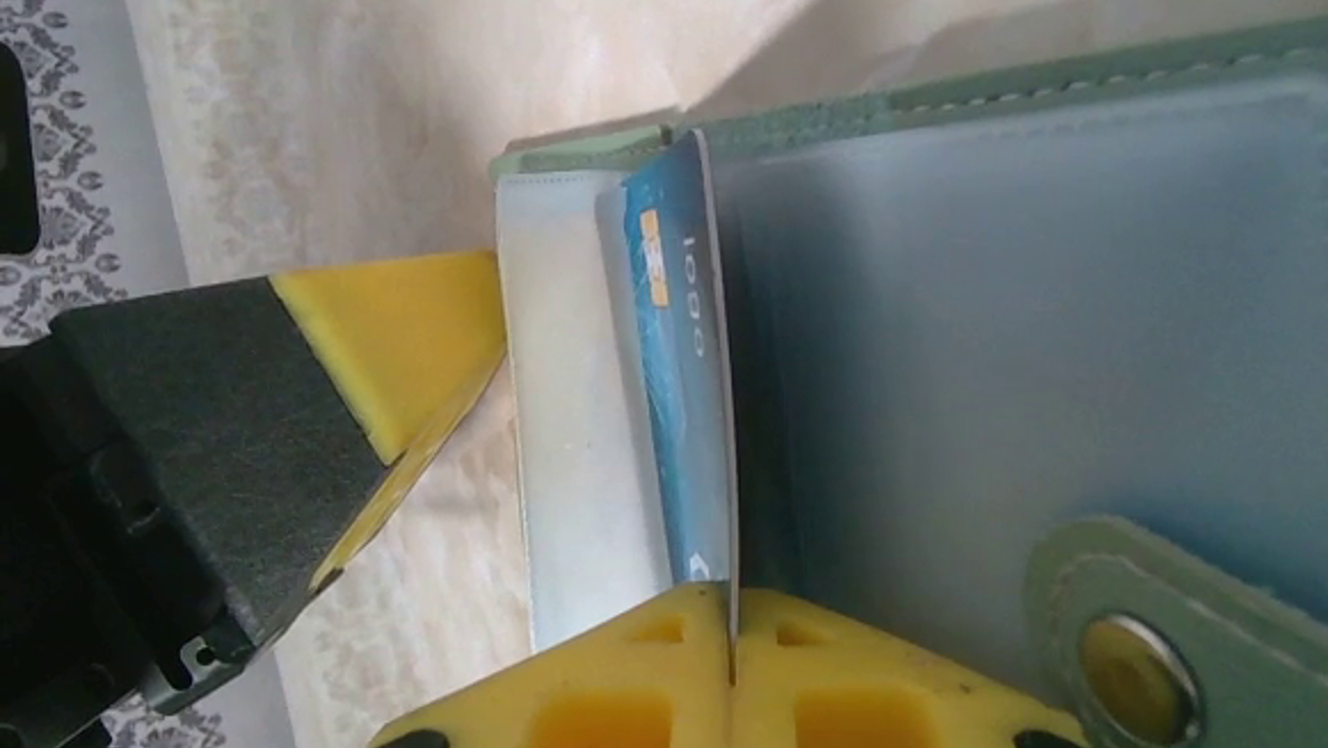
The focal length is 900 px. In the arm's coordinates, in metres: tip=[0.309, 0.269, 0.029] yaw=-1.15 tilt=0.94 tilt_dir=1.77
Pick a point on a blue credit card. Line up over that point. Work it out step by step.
Blue credit card: pixel (682, 387)
Where the gripper would land: (847, 581)
Gap right in the image ≈ -0.021 m
Gap up in the image ≈ 0.019 m
Image right, in the arm's axes = (cos(yaw), sin(yaw)) = (cos(-1.15), sin(-1.15)) = (0.408, -0.913)
Image up, in the arm's axes = (-sin(yaw), cos(yaw)) = (0.913, 0.408)
Move = gap right × image right + gap up × image up = -0.021 × (0.408, -0.913) + 0.019 × (0.913, 0.408) = (0.009, 0.027) m
Goal = tip + move = (0.309, 0.269) + (0.009, 0.027) = (0.318, 0.296) m
Distance to move = √(0.009² + 0.027²) = 0.028 m
Already lined up (within 0.02 m)? 0.028 ≥ 0.02, so no
